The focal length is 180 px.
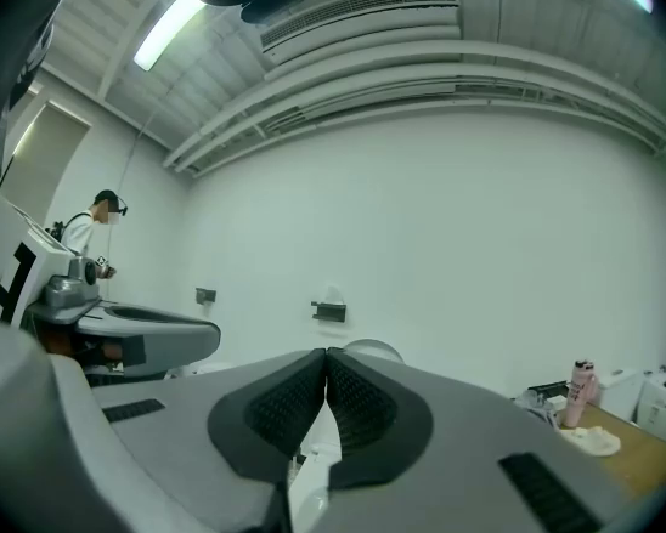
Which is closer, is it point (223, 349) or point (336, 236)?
point (336, 236)

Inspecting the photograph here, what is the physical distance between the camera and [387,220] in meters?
1.034

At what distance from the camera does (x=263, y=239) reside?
4.420 feet

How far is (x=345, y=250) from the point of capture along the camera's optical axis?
1.086 metres

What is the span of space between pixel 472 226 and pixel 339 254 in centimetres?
77.1

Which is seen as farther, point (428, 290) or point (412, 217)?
point (412, 217)

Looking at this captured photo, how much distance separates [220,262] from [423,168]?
5.781 feet

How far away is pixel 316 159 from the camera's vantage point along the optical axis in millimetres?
1338

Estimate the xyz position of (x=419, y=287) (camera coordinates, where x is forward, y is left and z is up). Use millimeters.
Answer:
(898, -446, -110)

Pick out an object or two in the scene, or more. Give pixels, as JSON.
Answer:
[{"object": "lid", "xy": [372, 352]}]

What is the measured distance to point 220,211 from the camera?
1.667m

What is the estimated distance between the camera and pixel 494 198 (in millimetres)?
826

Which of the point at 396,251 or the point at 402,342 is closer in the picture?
the point at 402,342

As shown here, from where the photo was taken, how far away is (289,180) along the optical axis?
1.390 meters

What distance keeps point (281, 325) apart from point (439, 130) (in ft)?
5.741

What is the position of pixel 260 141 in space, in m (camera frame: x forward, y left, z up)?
(1.581, 0.748, 1.292)

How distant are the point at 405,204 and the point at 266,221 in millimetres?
1022

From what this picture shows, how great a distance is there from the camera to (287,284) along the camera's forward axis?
46.49 inches
